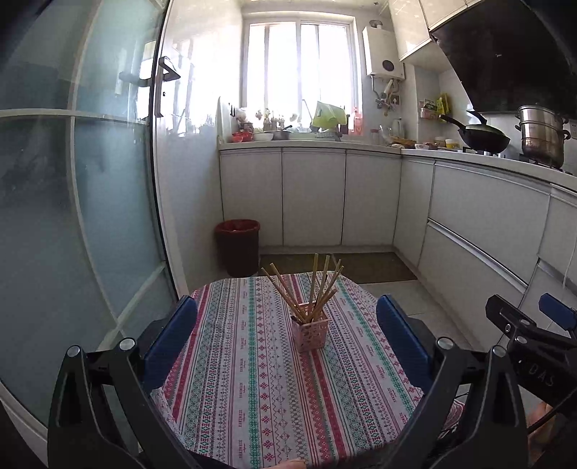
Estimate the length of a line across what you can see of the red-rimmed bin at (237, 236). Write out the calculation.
Real size ≈ 24.3 cm
Edges: (217, 248), (258, 248)
Size in pixels = 258 - 217 = 41 px
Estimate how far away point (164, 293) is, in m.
0.518
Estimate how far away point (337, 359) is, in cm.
45.9
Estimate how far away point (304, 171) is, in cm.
132.9
